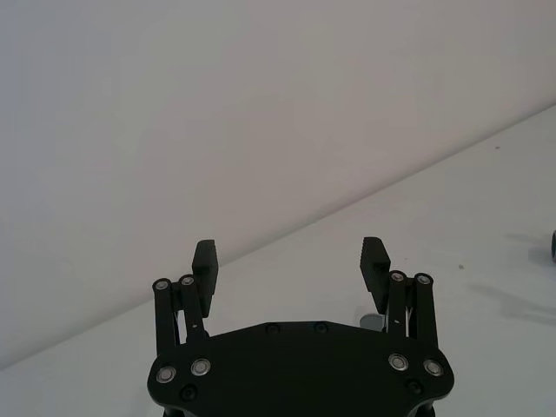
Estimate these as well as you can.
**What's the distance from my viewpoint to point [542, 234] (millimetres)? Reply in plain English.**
The distance from the camera to point [542, 234] is 350 millimetres.

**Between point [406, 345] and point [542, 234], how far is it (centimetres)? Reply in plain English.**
A straight line from point [542, 234] to point [406, 345] would be 33.5 centimetres long.

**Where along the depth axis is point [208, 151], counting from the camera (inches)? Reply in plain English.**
From where the picture was taken, point [208, 151] is about 15.8 inches away.

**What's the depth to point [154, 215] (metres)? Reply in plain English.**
From the viewpoint of this photo, point [154, 215] is 0.407 metres away.

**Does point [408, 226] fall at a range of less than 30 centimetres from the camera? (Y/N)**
N

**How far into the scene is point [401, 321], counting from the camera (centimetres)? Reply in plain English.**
Measured from the camera, point [401, 321] is 13.0 centimetres away.

